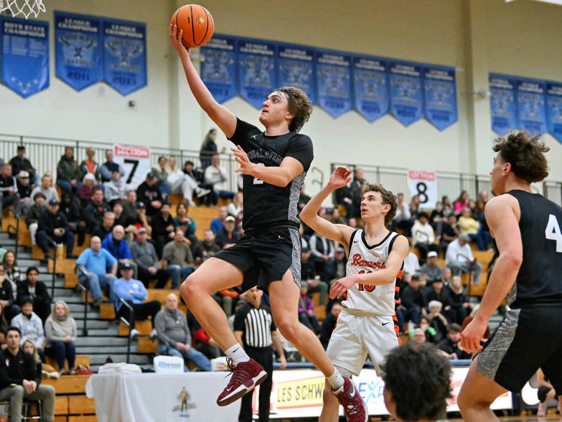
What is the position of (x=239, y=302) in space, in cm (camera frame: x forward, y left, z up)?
(1313, 70, -153)

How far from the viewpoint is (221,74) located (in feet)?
72.0

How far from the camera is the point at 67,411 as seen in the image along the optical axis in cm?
1154

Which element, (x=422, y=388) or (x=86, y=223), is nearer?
(x=422, y=388)

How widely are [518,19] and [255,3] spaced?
963 cm

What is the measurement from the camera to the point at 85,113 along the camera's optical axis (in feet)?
66.9

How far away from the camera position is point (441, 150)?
999 inches

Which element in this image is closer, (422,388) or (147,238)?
(422,388)

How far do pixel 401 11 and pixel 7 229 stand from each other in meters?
14.6

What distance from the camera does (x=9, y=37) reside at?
19.3 m

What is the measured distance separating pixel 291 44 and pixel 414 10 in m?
4.74

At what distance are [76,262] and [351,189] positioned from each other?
26.4 ft

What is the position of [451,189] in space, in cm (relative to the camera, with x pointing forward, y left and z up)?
(2496, -545, 68)

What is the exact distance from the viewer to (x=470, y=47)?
25686mm

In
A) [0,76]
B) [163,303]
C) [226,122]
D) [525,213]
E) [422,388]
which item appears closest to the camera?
[422,388]

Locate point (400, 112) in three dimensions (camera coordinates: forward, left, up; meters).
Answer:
(24.77, -3.77, 3.11)

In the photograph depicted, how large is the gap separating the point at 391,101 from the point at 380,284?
19.2 meters

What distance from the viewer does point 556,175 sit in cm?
2676

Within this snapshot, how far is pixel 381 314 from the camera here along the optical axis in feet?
21.0

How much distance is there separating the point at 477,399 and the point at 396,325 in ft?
6.99

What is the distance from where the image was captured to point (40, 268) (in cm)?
1525

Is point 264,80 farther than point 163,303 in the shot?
Yes

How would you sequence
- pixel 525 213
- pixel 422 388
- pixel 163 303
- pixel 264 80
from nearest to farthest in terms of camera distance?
pixel 422 388
pixel 525 213
pixel 163 303
pixel 264 80
